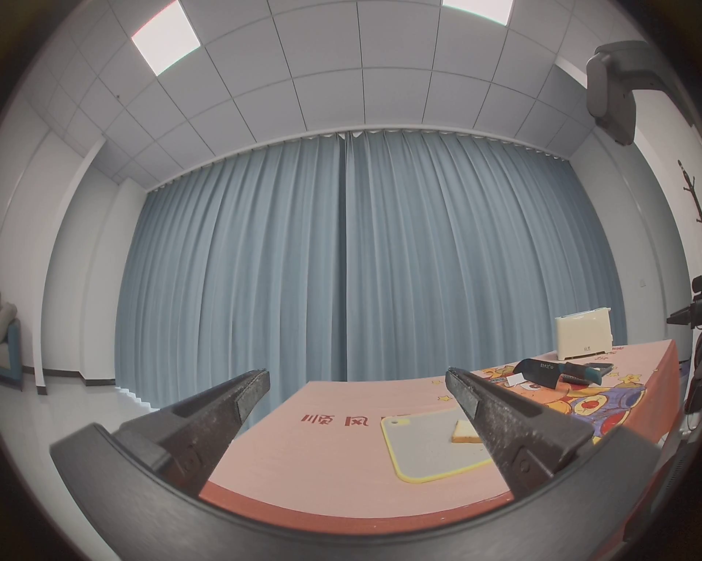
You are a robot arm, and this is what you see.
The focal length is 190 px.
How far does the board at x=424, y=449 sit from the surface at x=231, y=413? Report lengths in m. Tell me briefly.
About 0.300m.
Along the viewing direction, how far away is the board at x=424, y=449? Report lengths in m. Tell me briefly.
0.216m from the camera.
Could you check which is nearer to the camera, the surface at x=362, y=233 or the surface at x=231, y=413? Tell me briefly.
the surface at x=231, y=413
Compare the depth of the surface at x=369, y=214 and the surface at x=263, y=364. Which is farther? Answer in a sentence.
I'd go with the surface at x=369, y=214.
